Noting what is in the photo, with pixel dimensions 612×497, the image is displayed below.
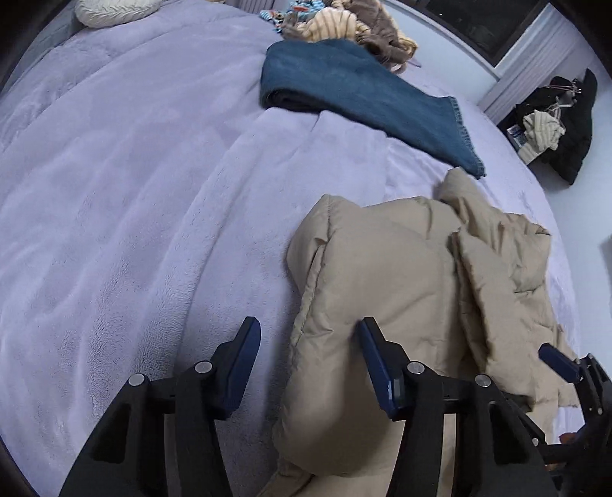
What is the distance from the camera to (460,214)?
230 millimetres

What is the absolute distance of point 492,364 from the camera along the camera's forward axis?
0.362ft

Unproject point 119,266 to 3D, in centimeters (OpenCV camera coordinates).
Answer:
(-12.2, 0.3, 11.7)

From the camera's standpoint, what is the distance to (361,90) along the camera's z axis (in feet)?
0.960

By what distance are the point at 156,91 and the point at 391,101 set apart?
35.5 cm

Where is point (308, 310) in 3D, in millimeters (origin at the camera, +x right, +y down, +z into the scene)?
(0, 26, 121)

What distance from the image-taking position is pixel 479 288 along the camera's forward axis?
13.9cm

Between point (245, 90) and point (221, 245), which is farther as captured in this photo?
point (245, 90)

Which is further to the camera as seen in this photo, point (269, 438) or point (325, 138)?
point (325, 138)

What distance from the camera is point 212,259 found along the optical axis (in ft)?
0.448

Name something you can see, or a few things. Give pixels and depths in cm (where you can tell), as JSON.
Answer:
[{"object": "bag", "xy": [562, 122]}, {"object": "lilac bedspread", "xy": [114, 190], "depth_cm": 13.3}]

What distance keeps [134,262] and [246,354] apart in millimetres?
97

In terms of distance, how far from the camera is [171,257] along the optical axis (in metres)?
0.129

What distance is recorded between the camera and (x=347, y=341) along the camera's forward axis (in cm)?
12.0

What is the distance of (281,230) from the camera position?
0.172 m

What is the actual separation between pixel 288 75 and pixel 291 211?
0.224 metres

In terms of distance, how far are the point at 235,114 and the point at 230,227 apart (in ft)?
0.460

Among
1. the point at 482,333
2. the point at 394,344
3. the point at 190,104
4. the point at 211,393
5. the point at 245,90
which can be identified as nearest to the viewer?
the point at 211,393
